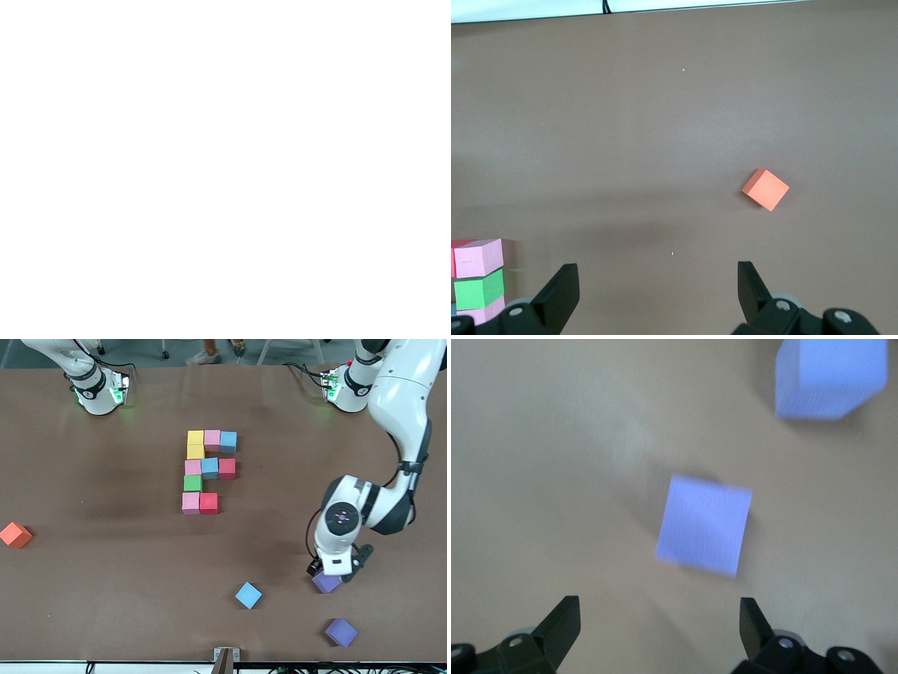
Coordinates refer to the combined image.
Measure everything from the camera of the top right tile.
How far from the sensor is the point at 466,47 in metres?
0.60

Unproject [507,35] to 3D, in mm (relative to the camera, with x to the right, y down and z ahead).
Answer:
(-377, -298, 600)

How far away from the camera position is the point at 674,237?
60.2 cm

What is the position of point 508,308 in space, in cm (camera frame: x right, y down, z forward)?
(-6.5, 5.5, 10.4)

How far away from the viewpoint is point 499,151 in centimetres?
60.8

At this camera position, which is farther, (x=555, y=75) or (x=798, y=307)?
(x=555, y=75)

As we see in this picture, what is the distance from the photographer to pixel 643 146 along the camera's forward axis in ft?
1.96

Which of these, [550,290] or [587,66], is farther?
[587,66]

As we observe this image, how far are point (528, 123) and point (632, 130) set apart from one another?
235mm

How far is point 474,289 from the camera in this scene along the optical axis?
1.800 feet

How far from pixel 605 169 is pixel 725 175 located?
265 millimetres

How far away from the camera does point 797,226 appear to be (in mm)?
594

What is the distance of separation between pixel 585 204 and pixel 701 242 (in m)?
0.27

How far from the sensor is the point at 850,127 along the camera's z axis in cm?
58.2

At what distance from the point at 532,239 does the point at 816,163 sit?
0.66m

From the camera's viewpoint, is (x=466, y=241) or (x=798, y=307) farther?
(x=466, y=241)

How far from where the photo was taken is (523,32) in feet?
1.96
